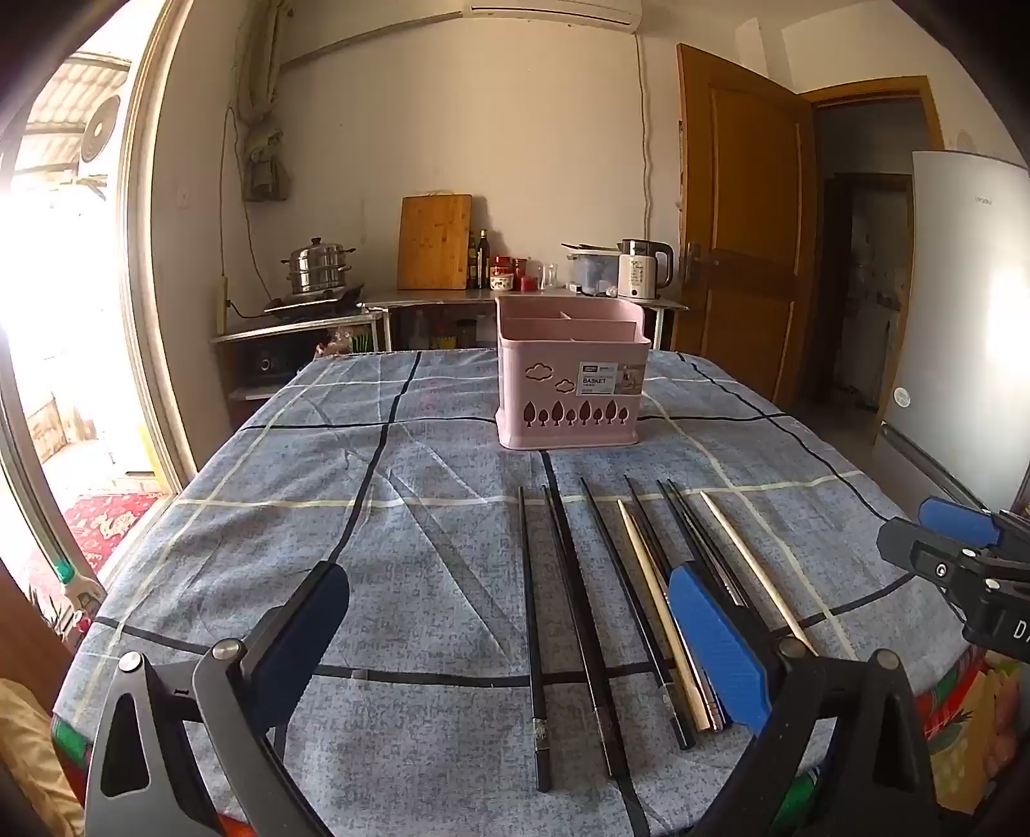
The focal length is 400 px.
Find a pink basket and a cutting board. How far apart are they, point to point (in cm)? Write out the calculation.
Pink basket: at (573, 355), depth ≈ 36.0 cm
Cutting board: at (434, 222), depth ≈ 150.1 cm
Gap in the image plane ≈ 98.7 cm
Depth gap = 150.1 − 36.0 = 114.1 cm
Straight-line distance = √(gap in the image plane² + depth gap²) = √(98.7² + 114.1²) = 150.9 cm
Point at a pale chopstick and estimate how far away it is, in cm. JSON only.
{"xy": [684, 669], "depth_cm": 17.9}
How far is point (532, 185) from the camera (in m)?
1.489
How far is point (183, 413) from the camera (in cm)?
108.2
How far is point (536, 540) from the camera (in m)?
0.278
